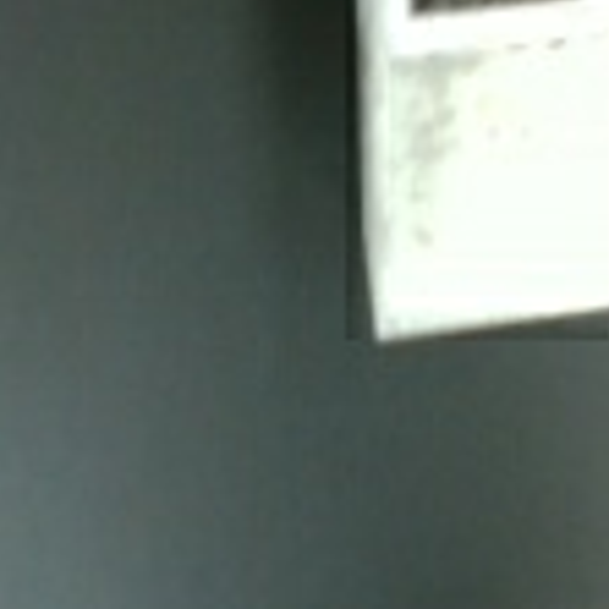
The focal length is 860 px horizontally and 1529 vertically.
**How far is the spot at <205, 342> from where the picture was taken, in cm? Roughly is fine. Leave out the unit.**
13

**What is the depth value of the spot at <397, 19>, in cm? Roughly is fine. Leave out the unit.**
9

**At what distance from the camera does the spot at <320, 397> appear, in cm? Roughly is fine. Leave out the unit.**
13

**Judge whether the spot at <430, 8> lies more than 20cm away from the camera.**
No.

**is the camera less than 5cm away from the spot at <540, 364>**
No.

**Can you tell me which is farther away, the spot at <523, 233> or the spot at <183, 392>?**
spot at <183, 392>

